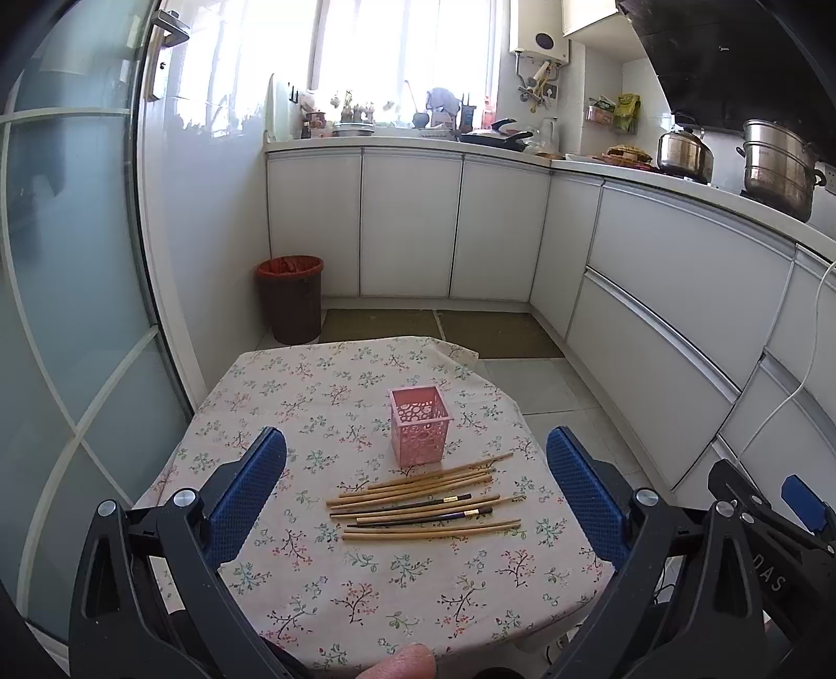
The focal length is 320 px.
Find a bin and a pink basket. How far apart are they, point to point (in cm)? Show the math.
Bin: at (288, 281), depth ≈ 102.1 cm
Pink basket: at (428, 439), depth ≈ 43.7 cm
Difference in the image plane ≈ 56.7 cm
Depth difference = 102.1 − 43.7 = 58.4 cm
Straight-line distance = √(difference in the image plane² + depth difference²) = √(56.7² + 58.4²) = 81.4 cm
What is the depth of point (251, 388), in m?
0.575
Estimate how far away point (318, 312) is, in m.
1.203
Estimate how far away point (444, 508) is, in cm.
39.3
